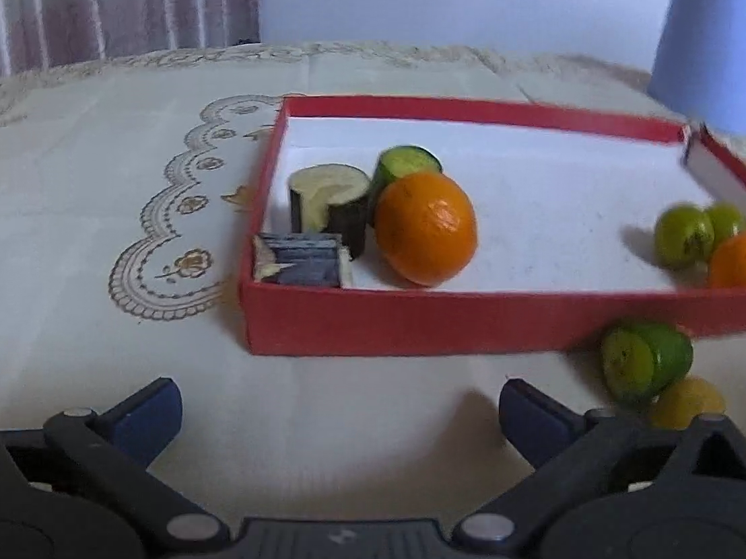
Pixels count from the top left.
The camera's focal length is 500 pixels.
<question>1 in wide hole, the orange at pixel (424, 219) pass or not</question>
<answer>No.</answer>
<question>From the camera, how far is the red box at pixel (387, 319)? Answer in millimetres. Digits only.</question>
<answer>164</answer>
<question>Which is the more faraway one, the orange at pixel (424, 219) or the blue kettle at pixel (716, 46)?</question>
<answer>blue kettle</answer>
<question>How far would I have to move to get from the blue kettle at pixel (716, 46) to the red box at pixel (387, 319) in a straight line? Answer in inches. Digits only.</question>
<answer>21.1</answer>
